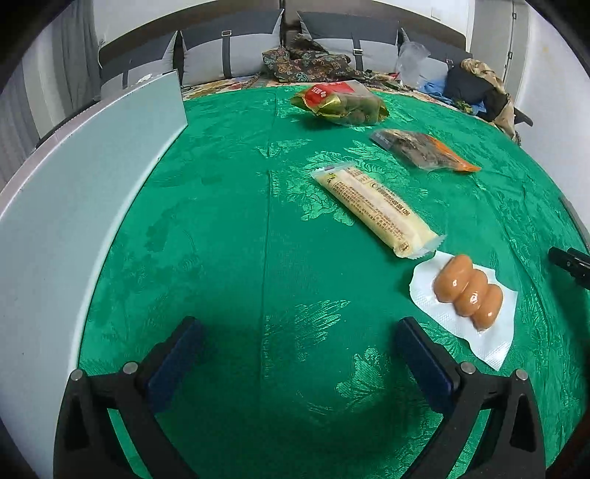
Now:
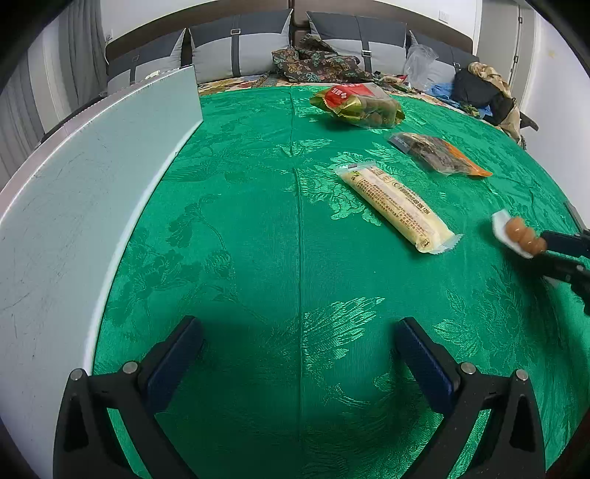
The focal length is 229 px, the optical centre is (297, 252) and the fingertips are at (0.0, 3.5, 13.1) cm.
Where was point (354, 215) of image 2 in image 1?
[325, 215]
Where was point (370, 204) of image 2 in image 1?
[344, 205]
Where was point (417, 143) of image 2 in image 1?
[399, 139]
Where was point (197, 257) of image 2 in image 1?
[170, 260]
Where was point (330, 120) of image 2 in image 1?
[311, 120]
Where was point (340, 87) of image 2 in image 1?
[321, 86]
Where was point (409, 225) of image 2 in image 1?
[387, 228]
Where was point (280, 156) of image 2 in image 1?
[256, 158]
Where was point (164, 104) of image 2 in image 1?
[146, 111]
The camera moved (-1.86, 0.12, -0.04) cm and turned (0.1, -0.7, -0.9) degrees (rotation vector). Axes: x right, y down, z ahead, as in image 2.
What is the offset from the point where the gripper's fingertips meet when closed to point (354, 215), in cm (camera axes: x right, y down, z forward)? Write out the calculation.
In image 1: (325, 215)
Lens distortion: small
Without the rotation = (325, 215) rotated by (-0.1, 0.7, 0.9) degrees = (328, 216)
Disparity in x = 328 - 354 = -26 px
Pixels from centre = 328 - 297 = 31 px
Depth = (focal length * move right - pixels from centre * move ahead) / disparity = (229 * (-1.86) - 31 * (-0.04)) / (-26) = (-425.94 - (-1.24)) / (-26) = -424.7 / (-26) = 16.3 cm
Right of the camera: about 4.2 cm
Down from the camera: about -2.8 cm
From the fingertips = (right, down, depth) - fingertips = (4.2, -2.8, 16.3) - (0.0, 3.5, 13.1) = (4.2, -6.3, 3.2) cm
Between the fingers? no
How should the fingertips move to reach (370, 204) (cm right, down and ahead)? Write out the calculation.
In image 1: (344, 205)
Lens distortion: too large to triangulate
Depth: about 16.1 cm
Right of the camera: about 5.4 cm
Down from the camera: about -3.6 cm
From the fingertips = (right, down, depth) - fingertips = (5.4, -3.6, 16.1) - (0.0, 3.5, 13.1) = (5.4, -7.1, 3.0) cm
Between the fingers? no
